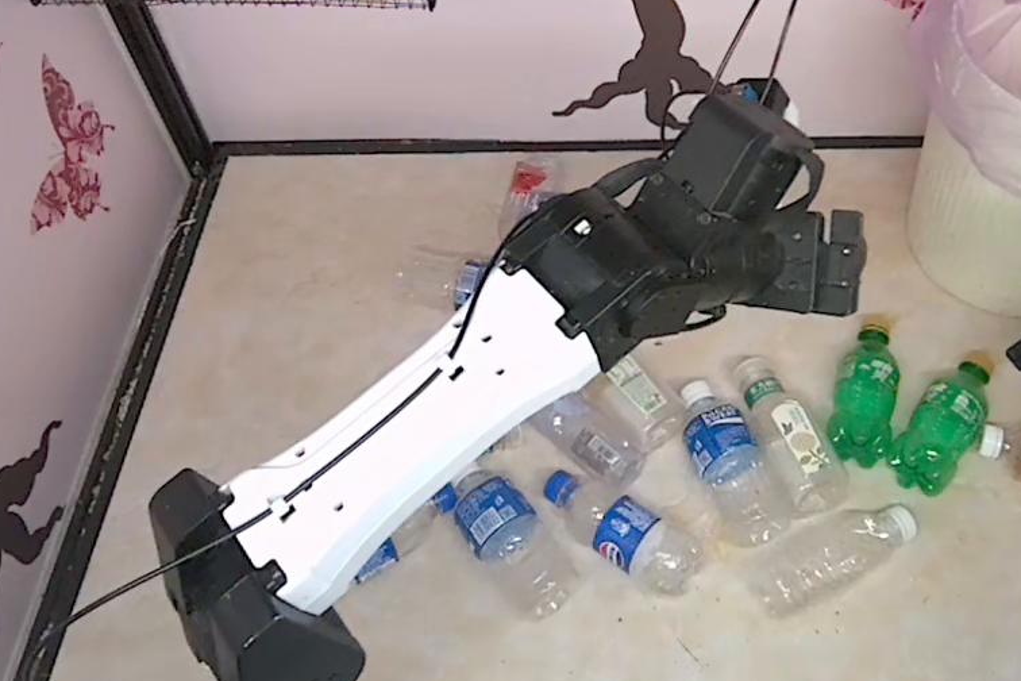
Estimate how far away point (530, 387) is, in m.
0.476
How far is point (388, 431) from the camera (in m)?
0.448
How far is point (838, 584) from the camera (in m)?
0.889
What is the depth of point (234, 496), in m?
0.443
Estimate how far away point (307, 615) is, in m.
0.444
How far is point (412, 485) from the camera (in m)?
0.464
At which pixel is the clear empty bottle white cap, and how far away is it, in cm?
(832, 549), 89.3 cm
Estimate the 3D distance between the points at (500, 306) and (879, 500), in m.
0.590
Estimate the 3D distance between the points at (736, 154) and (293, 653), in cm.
31.3
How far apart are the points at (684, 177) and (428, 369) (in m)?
0.166
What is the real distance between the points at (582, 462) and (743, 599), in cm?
18.9
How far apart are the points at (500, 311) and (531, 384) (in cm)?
3.8
